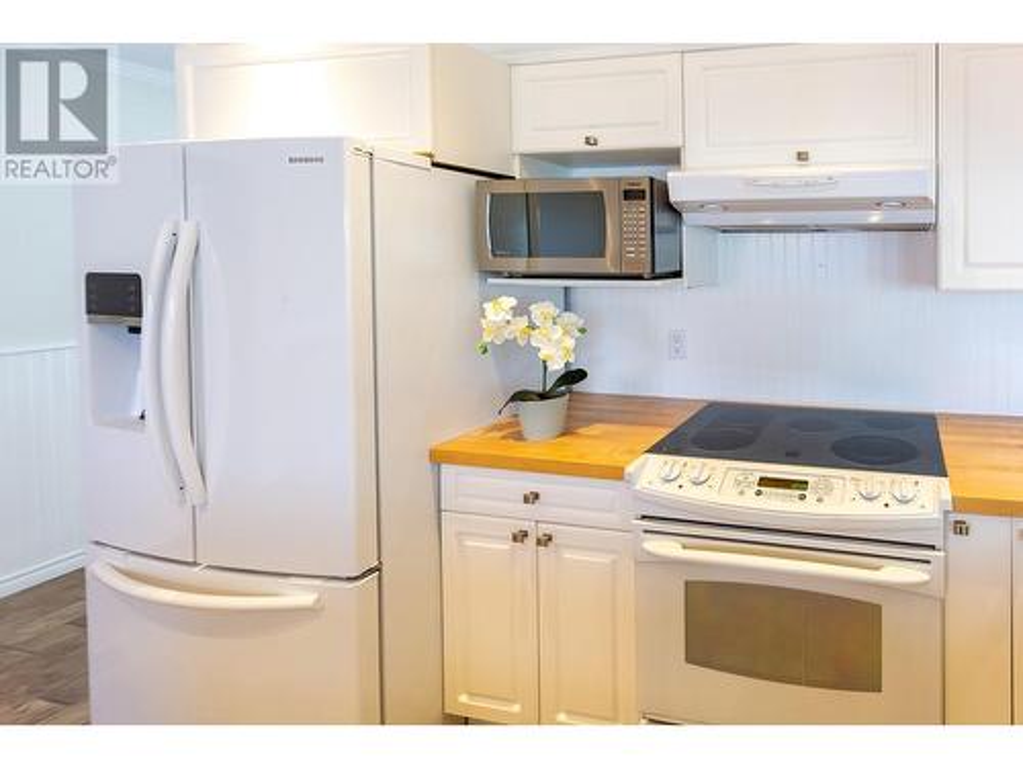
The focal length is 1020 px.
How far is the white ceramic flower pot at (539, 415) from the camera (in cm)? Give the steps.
Opposite edges: (515, 412), (567, 412)
True span: about 13.7 cm
Span in pixels = 567 - 515 = 52 px
Depth = focal length * true span / span in pixels = 1020 * 13.7 / 52 = 268.7 cm
